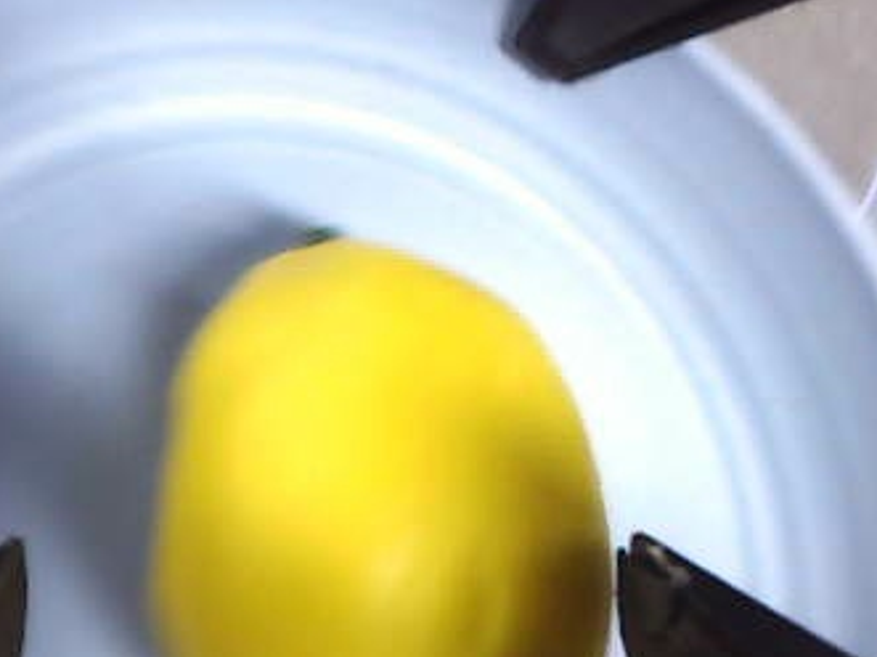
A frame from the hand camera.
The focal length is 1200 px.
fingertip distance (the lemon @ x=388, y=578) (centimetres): 0.7
